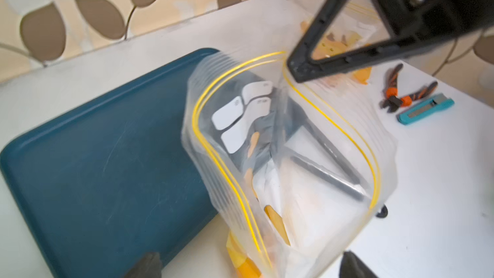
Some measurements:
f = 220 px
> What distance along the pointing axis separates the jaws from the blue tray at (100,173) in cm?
About 17.4 cm, forward only.
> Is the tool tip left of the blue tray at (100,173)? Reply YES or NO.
NO
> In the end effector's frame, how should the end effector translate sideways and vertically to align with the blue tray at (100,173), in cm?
It's 19.4 cm to the left and 8.1 cm down in the gripper's frame.
